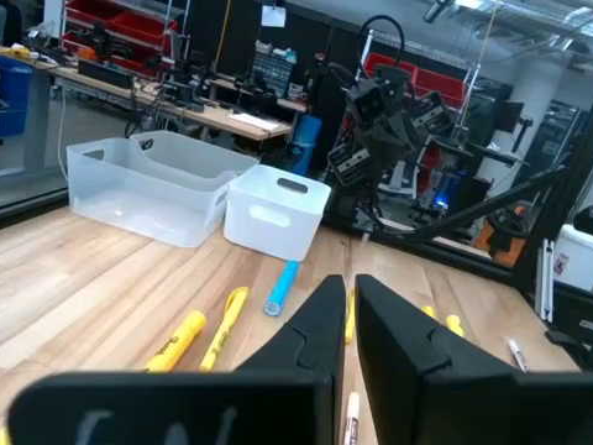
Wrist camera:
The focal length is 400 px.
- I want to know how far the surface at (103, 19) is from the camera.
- Approximately 4.410 m
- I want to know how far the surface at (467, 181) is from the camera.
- Approximately 3.858 m
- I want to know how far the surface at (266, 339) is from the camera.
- Approximately 0.394 m
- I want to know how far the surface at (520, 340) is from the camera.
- Approximately 0.539 m
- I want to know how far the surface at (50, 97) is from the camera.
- Approximately 2.546 m
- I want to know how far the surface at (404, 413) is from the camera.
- Approximately 0.065 m
